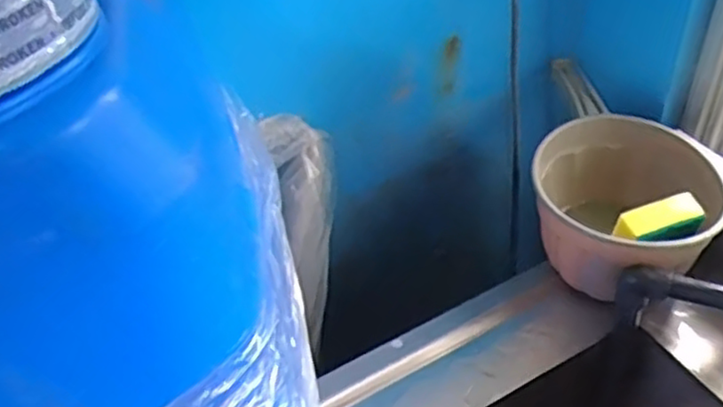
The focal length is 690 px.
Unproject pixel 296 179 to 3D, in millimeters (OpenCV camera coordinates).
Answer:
(-59, -22, 644)

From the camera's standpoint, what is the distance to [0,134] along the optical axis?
0.757 feet

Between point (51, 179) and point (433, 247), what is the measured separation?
0.66m

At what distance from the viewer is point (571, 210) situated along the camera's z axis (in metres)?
0.70

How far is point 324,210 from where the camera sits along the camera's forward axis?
67.4 cm

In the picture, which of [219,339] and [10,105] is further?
[219,339]

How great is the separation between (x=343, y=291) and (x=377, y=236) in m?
0.08

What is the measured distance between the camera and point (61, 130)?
0.24 meters

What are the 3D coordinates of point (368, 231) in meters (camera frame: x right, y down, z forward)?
(0.008, 0.032, 0.788)

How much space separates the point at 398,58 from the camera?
65.7cm

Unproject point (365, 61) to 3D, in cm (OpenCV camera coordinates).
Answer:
(0.4, -13.1, 64.2)

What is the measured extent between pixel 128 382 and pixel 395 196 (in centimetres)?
50.9

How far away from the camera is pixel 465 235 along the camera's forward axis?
2.921ft

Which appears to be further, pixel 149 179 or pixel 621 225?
pixel 621 225

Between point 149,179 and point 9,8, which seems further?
point 149,179

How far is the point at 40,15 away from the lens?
0.764 ft

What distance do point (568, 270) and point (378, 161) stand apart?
237mm

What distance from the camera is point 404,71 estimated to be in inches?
26.34

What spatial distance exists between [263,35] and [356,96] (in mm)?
136

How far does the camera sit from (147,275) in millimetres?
281

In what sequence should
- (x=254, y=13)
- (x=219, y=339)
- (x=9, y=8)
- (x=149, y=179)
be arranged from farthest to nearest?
(x=254, y=13)
(x=219, y=339)
(x=149, y=179)
(x=9, y=8)

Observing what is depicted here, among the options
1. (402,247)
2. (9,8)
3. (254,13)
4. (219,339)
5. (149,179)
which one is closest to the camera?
(9,8)

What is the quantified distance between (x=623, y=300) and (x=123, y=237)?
0.45 metres
